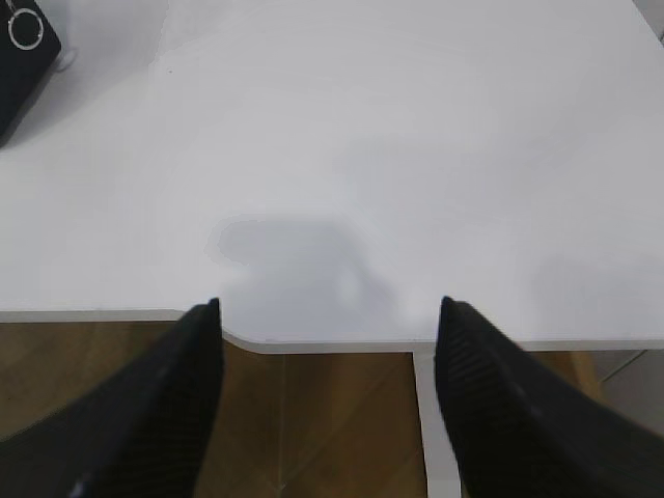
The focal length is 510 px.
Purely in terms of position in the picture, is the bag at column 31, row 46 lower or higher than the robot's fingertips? Higher.
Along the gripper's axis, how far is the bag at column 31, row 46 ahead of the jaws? 34.8 cm.
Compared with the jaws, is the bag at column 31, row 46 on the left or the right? Left.
